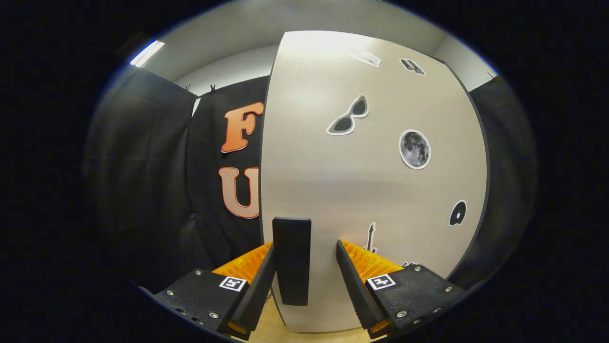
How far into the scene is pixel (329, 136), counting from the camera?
It's 5.3 inches away.
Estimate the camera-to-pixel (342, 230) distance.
Pixel (342, 230) sits about 5.4 inches away.
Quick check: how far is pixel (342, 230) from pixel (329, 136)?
Straight line: 3.9 inches.
